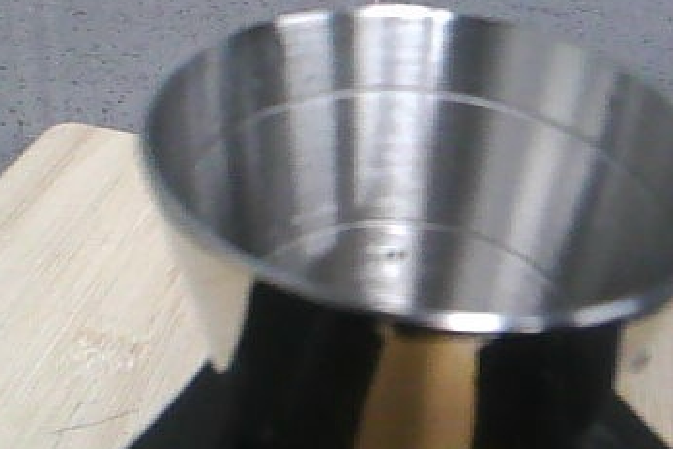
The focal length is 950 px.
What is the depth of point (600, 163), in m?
0.090
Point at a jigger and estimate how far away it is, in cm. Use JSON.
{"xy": [424, 204], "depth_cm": 10.1}
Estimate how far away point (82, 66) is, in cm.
42.3
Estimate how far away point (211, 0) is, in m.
0.497
